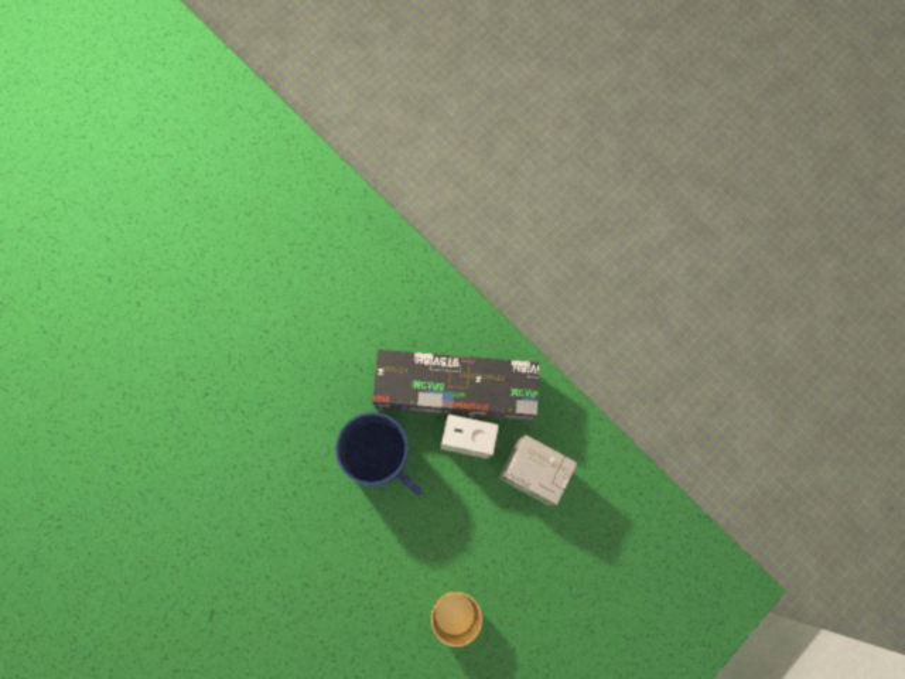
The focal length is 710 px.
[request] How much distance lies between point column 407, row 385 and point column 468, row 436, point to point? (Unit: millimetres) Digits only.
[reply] 98
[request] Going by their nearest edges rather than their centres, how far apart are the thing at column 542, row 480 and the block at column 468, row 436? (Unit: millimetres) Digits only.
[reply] 25
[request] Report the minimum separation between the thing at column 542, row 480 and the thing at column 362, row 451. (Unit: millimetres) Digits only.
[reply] 100
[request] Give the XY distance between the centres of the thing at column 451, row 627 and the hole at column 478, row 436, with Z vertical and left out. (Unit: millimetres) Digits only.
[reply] 213
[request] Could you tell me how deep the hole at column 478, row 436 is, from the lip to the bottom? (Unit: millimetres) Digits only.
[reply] 4
